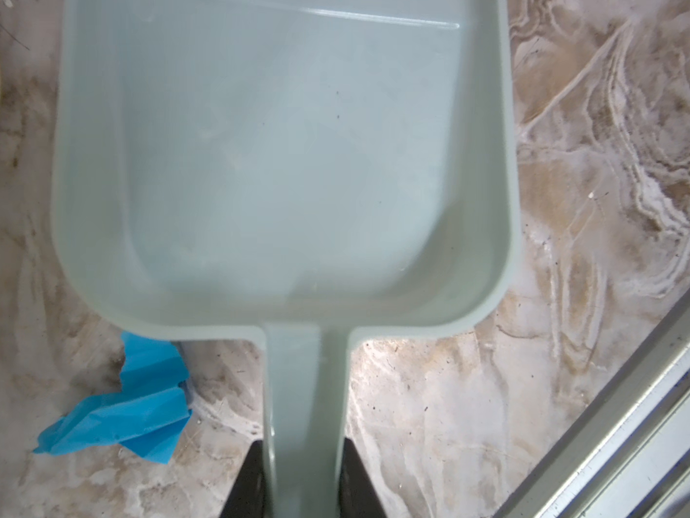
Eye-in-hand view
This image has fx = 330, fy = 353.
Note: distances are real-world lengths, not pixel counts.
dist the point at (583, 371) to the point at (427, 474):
3.5 inches
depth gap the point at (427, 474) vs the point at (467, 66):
1.8 inches
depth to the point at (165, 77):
3.9 inches
